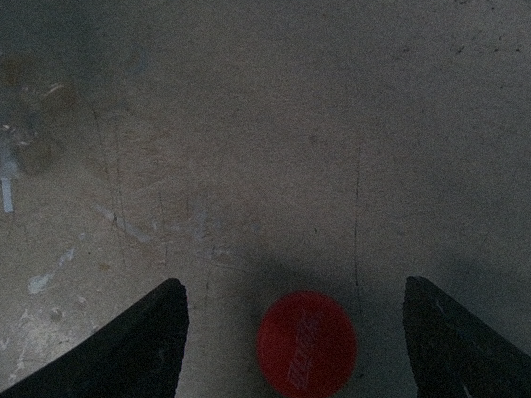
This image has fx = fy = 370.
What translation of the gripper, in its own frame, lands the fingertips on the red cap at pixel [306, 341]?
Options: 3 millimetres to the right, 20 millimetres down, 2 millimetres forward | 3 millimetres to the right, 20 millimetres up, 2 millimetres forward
3 millimetres to the right, 20 millimetres down, 2 millimetres forward
